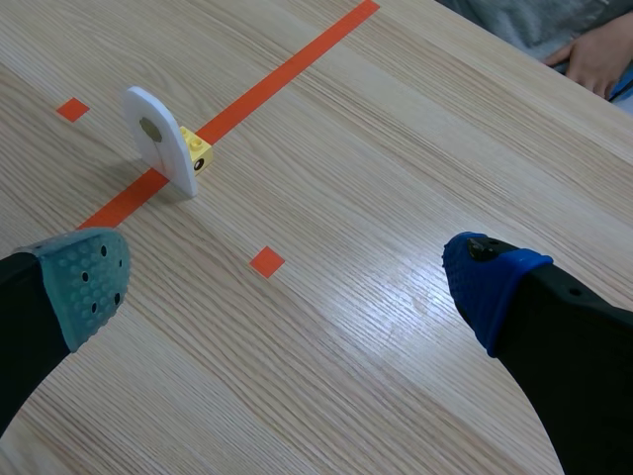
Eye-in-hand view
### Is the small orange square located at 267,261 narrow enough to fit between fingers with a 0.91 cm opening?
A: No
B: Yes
A

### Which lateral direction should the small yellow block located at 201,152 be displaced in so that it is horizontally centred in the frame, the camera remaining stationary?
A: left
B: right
B

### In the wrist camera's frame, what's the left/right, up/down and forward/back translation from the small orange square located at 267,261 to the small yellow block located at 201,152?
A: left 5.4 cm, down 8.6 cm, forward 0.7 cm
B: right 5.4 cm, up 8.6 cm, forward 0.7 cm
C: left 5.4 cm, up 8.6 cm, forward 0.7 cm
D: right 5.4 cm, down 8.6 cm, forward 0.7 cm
C

